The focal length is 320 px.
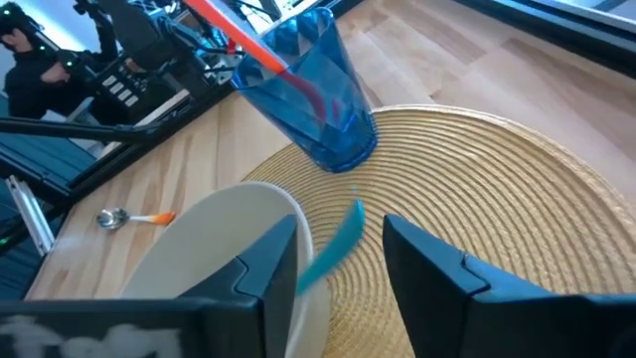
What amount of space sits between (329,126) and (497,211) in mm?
128

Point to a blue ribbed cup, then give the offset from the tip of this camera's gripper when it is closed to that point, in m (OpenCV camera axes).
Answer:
[320,89], offset (-0.007, -0.079, 0.115)

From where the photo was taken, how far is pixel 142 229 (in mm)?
425

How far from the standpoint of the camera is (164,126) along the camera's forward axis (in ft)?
1.864

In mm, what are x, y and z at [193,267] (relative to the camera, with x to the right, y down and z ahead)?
(-102, 74, 267)

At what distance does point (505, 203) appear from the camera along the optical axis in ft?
0.646

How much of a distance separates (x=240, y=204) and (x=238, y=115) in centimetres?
26.5

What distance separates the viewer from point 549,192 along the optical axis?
7.34 inches

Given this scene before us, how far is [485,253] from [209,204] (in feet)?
0.645

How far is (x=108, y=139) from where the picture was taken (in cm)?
56.5

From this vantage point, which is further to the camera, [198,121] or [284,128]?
[198,121]

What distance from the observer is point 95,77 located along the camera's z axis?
1.581 metres

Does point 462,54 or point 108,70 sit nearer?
point 462,54

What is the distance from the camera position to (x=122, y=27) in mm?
461

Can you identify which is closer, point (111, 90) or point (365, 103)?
point (365, 103)

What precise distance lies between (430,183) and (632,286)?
0.384ft

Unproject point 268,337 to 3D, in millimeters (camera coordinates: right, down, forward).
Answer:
(-9, 32, 64)

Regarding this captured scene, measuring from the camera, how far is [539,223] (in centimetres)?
17.9
